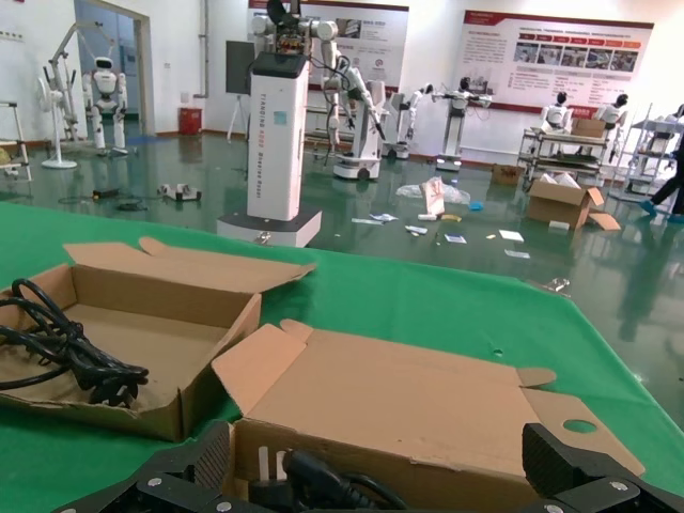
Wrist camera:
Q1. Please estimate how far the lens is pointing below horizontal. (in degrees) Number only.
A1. 20

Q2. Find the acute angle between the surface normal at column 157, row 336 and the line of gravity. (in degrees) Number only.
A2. 1

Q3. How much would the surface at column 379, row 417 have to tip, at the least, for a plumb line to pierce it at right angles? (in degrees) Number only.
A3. 13

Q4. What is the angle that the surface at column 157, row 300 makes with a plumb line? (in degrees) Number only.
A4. 6

